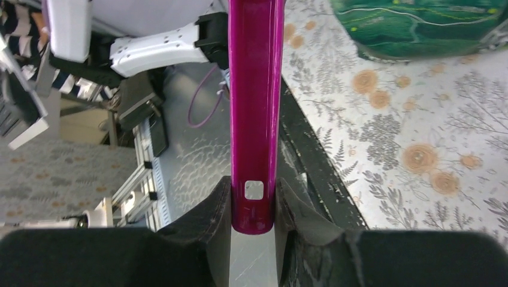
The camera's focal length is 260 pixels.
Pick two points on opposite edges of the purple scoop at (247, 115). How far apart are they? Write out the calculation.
Physical size ≈ 2.1 cm
Endpoints: (231, 115), (278, 117)
Size in pixels = √((278 - 231)² + (117 - 115)²) = 47 px
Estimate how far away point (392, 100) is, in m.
0.385
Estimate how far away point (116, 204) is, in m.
0.905
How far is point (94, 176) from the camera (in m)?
2.030
